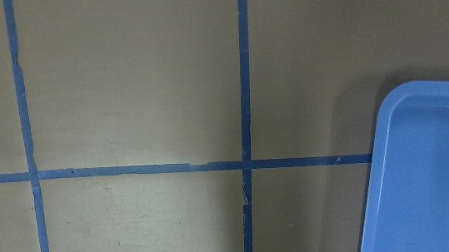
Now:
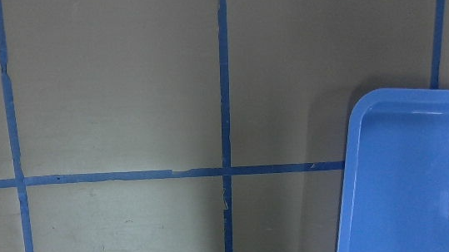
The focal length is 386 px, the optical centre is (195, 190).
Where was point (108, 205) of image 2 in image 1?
[124, 199]
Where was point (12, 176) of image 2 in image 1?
[26, 170]
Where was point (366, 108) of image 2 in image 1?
[398, 98]
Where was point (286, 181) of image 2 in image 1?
[310, 175]
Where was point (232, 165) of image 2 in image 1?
[253, 158]
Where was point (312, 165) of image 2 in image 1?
[338, 158]
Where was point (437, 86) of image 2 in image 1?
out of view
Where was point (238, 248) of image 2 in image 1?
[258, 244]
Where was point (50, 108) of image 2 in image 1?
[63, 99]
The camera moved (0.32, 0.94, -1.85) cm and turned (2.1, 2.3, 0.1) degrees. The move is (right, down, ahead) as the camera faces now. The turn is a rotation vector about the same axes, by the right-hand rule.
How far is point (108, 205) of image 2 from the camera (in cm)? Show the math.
Match in image 1: (124, 199)
Lens distortion: small
Without the rotation = (124, 199) rotated by (-2.1, -2.3, -0.1) degrees = (108, 213)
Shift in y = 213 - 205 = 8 px, too small to triangulate
Depth ≈ 45.7 cm
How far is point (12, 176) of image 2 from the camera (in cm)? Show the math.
Match in image 1: (26, 170)
Lens distortion: small
Without the rotation = (26, 170) rotated by (-2.1, -2.3, -0.1) degrees = (7, 184)
Shift in y = 184 - 176 = 8 px, too small to triangulate
Depth ≈ 44.7 cm
